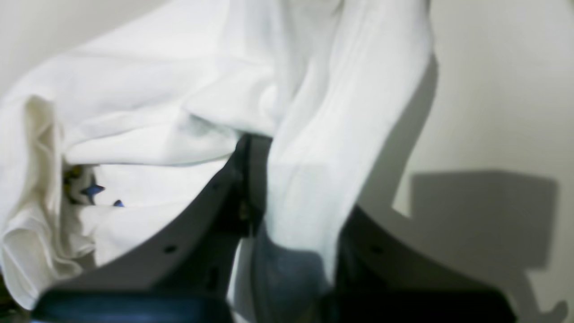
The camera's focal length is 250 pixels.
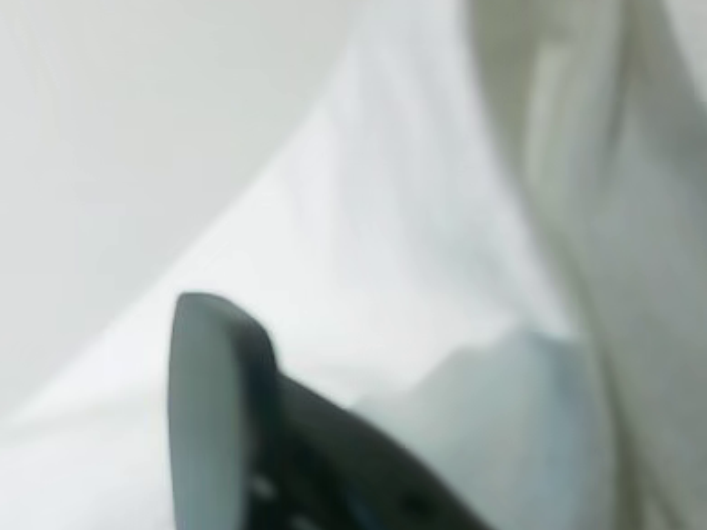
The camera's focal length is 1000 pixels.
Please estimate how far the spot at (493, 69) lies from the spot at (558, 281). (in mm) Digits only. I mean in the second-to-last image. 76
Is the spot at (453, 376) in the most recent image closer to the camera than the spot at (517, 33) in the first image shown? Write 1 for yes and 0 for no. 0
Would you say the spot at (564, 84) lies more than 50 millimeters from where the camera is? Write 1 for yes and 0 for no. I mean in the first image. 1
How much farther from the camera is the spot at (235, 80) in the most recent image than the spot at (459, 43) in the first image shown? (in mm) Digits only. 128
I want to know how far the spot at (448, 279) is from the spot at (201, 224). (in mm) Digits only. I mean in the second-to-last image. 59
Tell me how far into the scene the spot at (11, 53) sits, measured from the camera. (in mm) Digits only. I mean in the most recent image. 270
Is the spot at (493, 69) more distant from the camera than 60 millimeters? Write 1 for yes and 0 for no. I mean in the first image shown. 1
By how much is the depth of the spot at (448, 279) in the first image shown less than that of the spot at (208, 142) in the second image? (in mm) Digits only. 169
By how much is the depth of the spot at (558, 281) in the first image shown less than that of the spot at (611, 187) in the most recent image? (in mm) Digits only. 81
